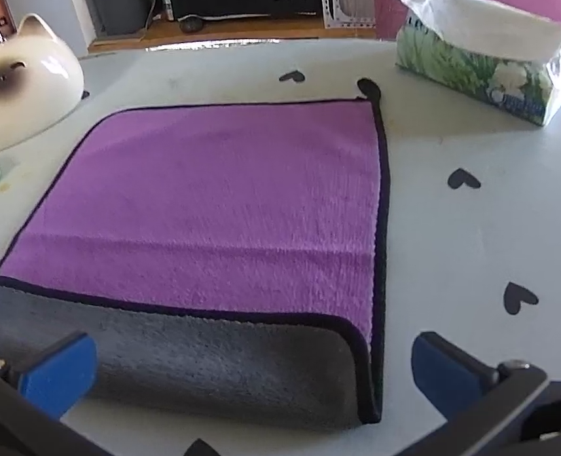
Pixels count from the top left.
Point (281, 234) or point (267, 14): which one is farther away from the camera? point (267, 14)
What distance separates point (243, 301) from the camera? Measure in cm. approx. 30.3 centimeters
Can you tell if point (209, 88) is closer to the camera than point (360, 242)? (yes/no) no
